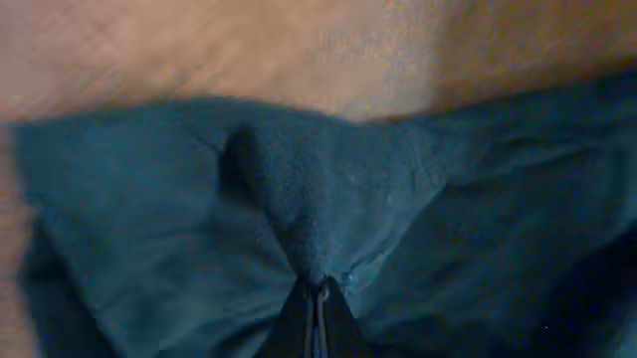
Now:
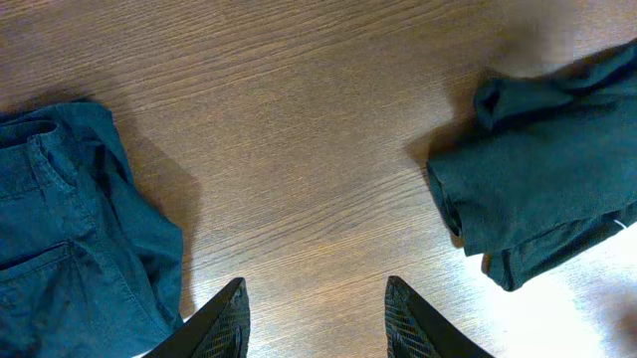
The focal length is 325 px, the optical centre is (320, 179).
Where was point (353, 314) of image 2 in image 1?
out of view
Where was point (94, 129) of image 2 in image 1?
out of view
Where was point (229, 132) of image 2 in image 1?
out of view
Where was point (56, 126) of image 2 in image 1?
out of view
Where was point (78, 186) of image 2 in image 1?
out of view
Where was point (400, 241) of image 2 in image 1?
out of view
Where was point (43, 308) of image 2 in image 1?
out of view
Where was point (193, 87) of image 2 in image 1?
out of view
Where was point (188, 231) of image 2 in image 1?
out of view
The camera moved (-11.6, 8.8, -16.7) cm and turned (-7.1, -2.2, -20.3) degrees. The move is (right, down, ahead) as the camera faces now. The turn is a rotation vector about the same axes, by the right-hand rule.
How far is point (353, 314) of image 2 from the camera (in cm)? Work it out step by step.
In image 1: out of view, so can't triangulate
Depth ≈ 35.9 cm
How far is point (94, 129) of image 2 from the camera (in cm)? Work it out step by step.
In image 1: out of view, so can't triangulate
Depth ≈ 26.5 cm
